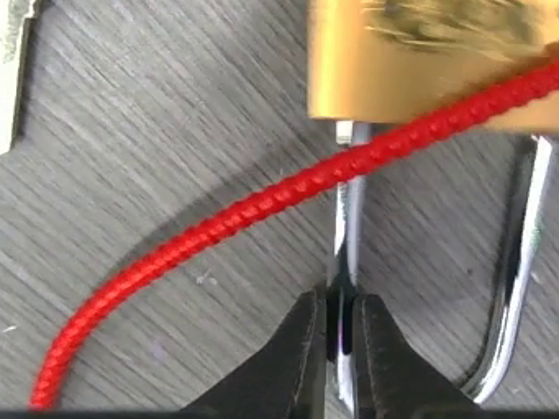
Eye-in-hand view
Find how much deeper the spot at pixel 115,297 is than the spot at pixel 366,59 in this image.
1.2 in
What's the camera depth reading for the spot at pixel 309,331?
4.5 in
How far is the spot at pixel 158,13 from where the picture was taken?
4.9 in
How far away from the viewer does the spot at pixel 405,110 sit?
4.5 in
